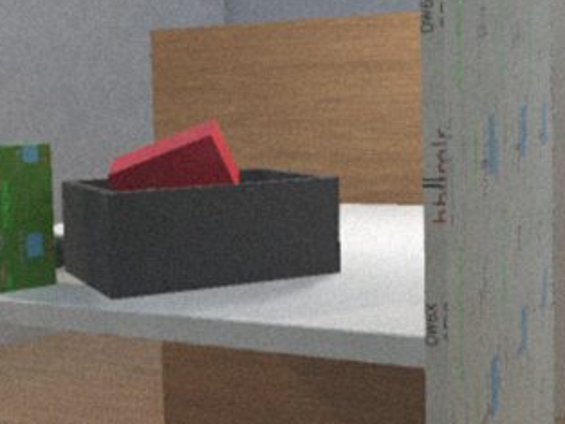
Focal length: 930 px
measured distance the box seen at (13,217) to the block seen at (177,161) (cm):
20.7
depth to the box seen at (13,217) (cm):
107.4
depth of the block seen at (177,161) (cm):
110.3
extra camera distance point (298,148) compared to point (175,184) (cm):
77.9
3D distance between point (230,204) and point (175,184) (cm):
7.6
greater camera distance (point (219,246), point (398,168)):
point (398,168)
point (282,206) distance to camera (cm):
112.4
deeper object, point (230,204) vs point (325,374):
point (325,374)
